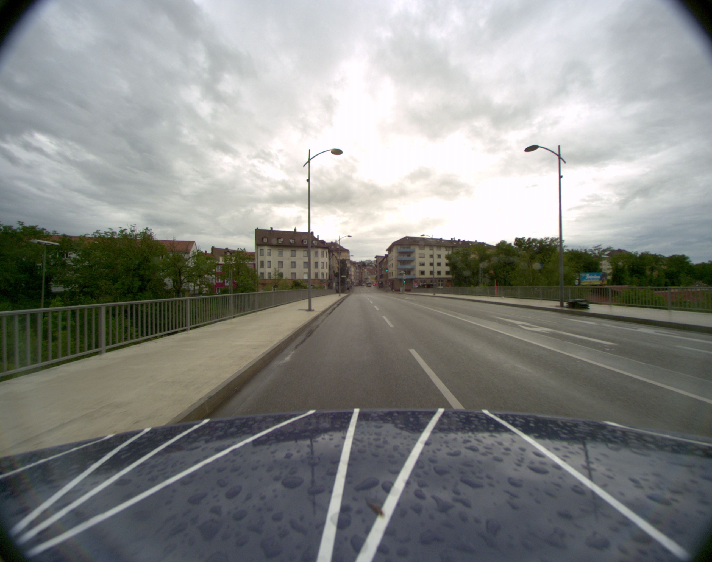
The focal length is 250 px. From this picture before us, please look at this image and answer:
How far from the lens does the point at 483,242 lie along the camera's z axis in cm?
7424

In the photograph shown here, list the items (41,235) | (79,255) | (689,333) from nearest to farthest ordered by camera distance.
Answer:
(689,333), (41,235), (79,255)

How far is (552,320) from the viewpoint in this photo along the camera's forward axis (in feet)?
34.0

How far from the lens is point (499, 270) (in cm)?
7044

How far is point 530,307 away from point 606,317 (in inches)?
179

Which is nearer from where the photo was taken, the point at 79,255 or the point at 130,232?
the point at 130,232

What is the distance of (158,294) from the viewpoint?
43.5 m

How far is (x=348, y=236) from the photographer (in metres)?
35.6

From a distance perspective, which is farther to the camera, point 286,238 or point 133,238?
point 286,238

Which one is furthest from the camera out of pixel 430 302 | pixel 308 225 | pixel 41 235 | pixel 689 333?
pixel 41 235

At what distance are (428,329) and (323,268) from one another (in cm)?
6503

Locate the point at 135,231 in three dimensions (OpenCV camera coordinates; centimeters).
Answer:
(-3431, -807, 3858)

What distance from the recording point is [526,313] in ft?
40.9

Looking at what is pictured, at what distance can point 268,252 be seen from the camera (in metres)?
66.0

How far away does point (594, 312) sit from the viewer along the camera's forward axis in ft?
37.2

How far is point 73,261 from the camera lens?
42.6 metres

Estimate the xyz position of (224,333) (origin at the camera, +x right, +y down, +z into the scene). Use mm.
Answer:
(-3990, 1502, 7513)

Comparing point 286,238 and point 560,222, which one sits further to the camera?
point 286,238

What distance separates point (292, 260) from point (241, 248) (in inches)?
706

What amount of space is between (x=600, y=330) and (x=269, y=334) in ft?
34.9

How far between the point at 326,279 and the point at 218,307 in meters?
63.6

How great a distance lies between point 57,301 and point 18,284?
37.4 ft

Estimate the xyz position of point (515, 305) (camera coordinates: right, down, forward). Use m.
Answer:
(10.30, 1.38, 16.32)
